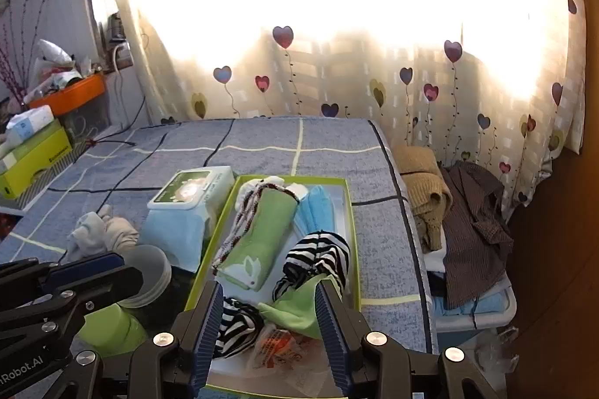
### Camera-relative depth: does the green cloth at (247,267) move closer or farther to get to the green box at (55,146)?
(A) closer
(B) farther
(B)

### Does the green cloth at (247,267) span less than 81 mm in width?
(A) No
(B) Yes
(B)

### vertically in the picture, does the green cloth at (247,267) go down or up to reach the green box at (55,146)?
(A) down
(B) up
(B)

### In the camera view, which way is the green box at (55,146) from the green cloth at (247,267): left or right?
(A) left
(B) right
(A)

